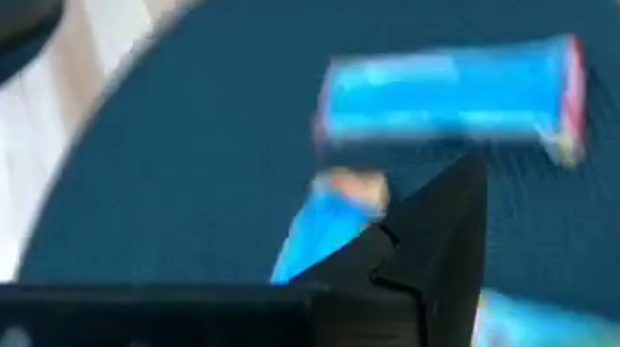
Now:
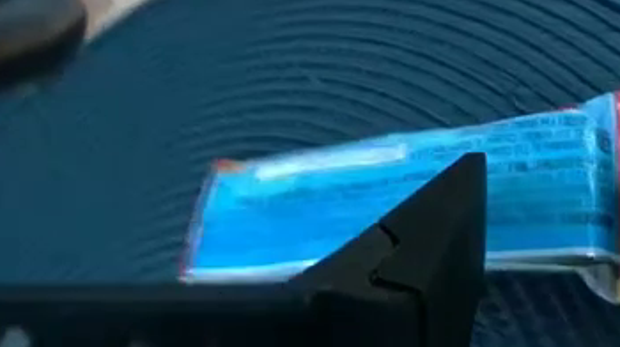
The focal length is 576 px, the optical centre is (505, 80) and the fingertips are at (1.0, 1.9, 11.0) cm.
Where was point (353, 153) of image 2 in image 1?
[422, 61]
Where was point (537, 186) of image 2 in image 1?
[519, 92]
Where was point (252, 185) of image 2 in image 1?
[364, 77]
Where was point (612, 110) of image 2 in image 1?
[565, 45]
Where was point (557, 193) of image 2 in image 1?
[530, 94]
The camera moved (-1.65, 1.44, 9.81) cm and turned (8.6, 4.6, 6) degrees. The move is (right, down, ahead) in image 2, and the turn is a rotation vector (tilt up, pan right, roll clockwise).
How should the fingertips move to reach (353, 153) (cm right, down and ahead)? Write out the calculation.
Match in image 1: (422, 61)
Lens distortion: small, but the point shifts too little to triangulate reliably
Depth ≈ 13.6 cm
Right of the camera = (x - centre x) · depth / focal length = (353 - 505) · 13.6 / 576 = -3.6 cm
Down from the camera = (y - centre y) · depth / focal length = (153 - 80) · 13.6 / 576 = 1.7 cm
From the fingertips = (right, down, depth) - fingertips = (-3.6, 1.7, 13.6) - (1.0, 1.9, 11.0) = (-4.6, -0.2, 2.6) cm
Between the fingers? no
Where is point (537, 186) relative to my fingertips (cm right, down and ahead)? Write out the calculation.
Match in image 1: (519, 92)
Lens distortion: small
Without the rotation = (519, 92) rotated by (-8.6, -4.6, -6) degrees = (478, 180)
Shift in x = 478 - 537 = -59 px
Pixels from centre = 478 - 505 = -27 px
Depth = (focal length · move right - pixels from centre · move ahead) / shift = (576 · (-1.65) - (-27) · 9.81) / (-59) = (-950.4 - (-264.87)) / (-59) = -685.53 / (-59) = 11.6 cm
Right of the camera = (x - centre x) · depth / focal length = (537 - 505) · 11.6 / 576 = 0.6 cm
Down from the camera = (y - centre y) · depth / focal length = (186 - 80) · 11.6 / 576 = 2.1 cm
From the fingertips = (right, down, depth) - fingertips = (0.6, 2.1, 11.6) - (1.0, 1.9, 11.0) = (-0.4, 0.2, 0.6) cm
Between the fingers? maybe
